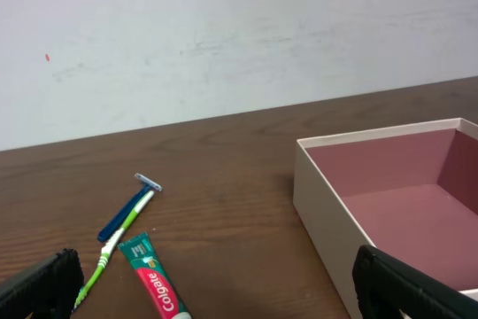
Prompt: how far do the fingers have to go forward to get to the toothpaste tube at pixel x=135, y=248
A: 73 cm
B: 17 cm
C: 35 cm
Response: B

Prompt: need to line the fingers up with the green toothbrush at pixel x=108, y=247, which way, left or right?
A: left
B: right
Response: A

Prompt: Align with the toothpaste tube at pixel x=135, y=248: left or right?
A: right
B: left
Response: B

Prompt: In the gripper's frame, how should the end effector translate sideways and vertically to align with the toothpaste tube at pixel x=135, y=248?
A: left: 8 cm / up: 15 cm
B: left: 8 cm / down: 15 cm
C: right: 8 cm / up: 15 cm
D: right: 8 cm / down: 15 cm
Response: B

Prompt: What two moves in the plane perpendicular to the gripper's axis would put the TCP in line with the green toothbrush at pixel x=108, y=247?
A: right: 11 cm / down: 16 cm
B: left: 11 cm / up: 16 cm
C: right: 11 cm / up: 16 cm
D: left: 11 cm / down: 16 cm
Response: D

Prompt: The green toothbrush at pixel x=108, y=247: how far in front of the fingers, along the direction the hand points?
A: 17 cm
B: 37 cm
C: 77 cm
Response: A

